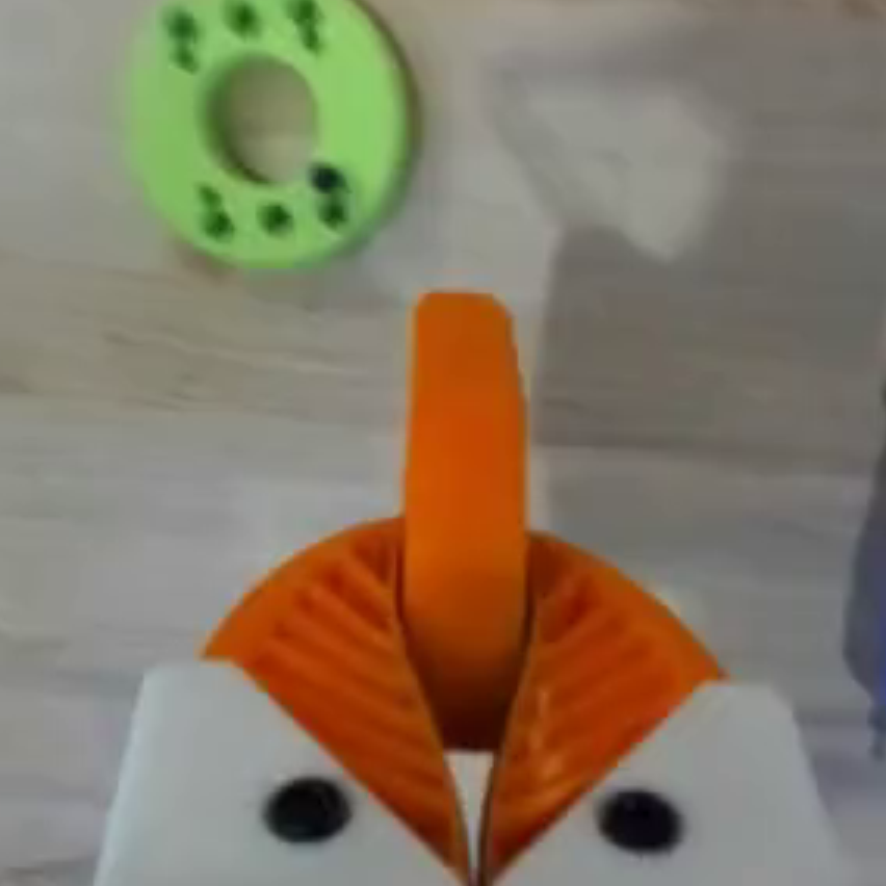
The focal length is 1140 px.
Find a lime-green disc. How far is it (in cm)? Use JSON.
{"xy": [335, 35], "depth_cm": 33.6}
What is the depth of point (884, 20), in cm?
33.6
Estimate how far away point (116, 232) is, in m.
0.383
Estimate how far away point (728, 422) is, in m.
0.376
